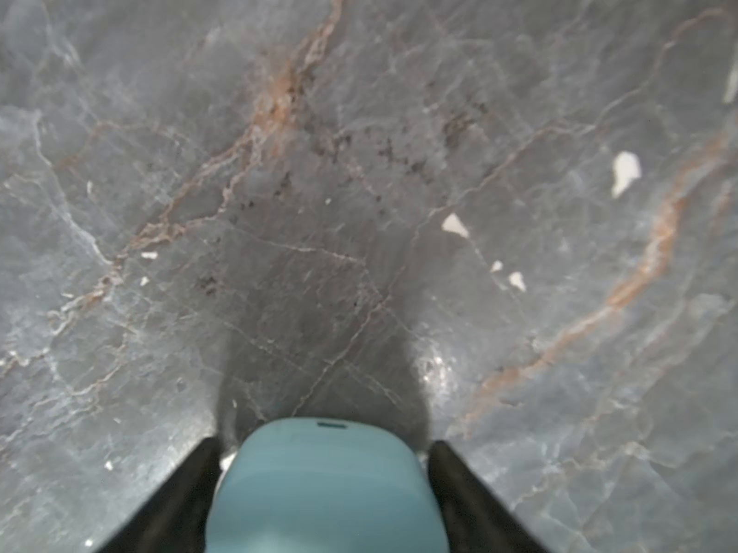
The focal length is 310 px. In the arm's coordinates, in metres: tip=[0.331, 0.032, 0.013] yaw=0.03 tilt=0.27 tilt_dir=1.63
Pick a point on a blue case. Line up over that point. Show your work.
Blue case: at (322, 494)
Where the gripper would land: (321, 454)
Offset right in the picture ≈ 0.000 m
Offset up in the picture ≈ 0.008 m (measured parallel to the ground, though from here the point appears below the landing spot)
Picture right, in the arm's axes = (cos(yaw), sin(yaw)) = (cos(0.03), sin(0.03)) = (1.000, 0.030)
Picture up, in the arm's axes = (-sin(yaw), cos(yaw)) = (-0.030, 1.000)
Move = offset right × picture right + offset up × picture up = 0.000 × (1.000, 0.030) + 0.008 × (-0.030, 1.000) = (0.000, 0.008) m
New position = tip + move = (0.331, 0.032) + (0.000, 0.008) = (0.331, 0.040) m
Length of the move = √(0.000² + 0.008²) = 0.008 m
Lined up before the move (within 0.02 m)? 0.008 < 0.02, so yes
